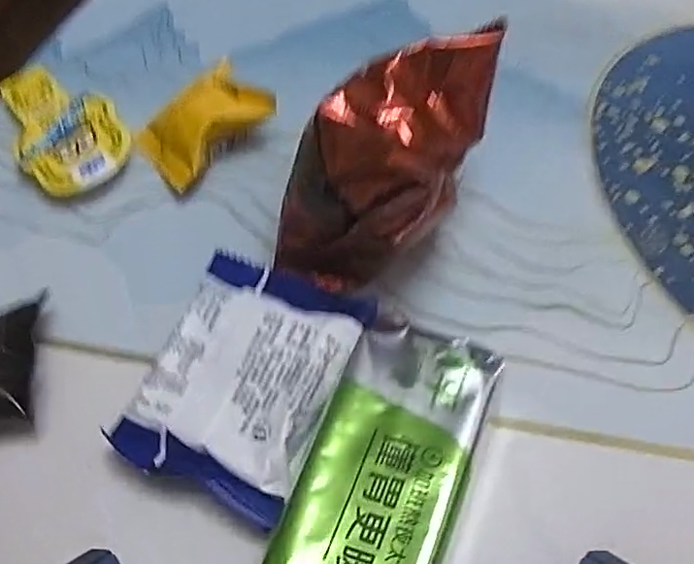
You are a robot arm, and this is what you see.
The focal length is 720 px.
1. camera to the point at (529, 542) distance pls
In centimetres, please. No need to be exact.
~20cm
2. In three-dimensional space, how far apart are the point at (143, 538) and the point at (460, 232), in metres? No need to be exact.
~0.16m
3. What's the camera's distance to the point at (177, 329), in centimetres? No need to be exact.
~23cm
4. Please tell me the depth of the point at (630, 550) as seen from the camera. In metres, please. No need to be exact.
~0.19m
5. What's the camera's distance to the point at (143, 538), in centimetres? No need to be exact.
~21cm
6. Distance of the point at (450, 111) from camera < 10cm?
no
